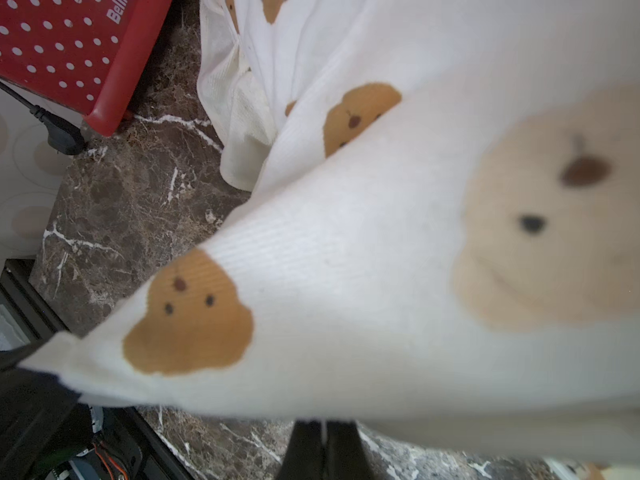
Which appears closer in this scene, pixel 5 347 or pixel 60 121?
pixel 60 121

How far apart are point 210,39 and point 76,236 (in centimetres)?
31.9

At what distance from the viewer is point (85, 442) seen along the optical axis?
0.314 meters

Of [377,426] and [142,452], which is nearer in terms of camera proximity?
[377,426]

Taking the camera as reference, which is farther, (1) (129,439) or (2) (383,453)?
(1) (129,439)

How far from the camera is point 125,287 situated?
344 mm

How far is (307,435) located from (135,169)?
1.299ft

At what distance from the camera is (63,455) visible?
0.298m

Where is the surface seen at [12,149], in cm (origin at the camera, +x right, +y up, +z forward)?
(-46.4, 12.7, 41.1)

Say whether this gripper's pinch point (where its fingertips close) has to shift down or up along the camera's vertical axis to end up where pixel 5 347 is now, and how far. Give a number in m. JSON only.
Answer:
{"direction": "down", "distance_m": 0.107}

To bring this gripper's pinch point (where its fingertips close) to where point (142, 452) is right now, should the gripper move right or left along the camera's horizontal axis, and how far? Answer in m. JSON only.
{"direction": "left", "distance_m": 0.198}

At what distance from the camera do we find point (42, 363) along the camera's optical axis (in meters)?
0.084

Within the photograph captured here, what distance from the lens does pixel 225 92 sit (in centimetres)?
29.1

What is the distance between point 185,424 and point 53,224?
360 millimetres

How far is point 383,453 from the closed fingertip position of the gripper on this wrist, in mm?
167

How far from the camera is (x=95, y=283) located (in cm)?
36.9

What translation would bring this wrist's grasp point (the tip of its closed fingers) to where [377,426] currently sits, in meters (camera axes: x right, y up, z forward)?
(0.011, 0.011, -0.035)

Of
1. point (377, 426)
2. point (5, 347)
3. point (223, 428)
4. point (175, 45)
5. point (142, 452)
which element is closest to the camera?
point (377, 426)

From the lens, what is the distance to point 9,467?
0.285 feet

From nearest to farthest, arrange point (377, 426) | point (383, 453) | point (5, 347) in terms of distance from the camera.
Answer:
1. point (377, 426)
2. point (383, 453)
3. point (5, 347)

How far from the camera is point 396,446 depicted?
0.210m

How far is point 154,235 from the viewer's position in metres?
0.331

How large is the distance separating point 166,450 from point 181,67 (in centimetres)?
41.7

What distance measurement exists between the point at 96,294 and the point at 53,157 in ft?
0.830

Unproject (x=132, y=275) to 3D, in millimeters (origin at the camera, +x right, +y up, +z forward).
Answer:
(-236, -41, 341)

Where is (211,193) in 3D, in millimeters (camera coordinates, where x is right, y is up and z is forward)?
(-121, 49, 302)

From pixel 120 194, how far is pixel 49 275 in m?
0.184
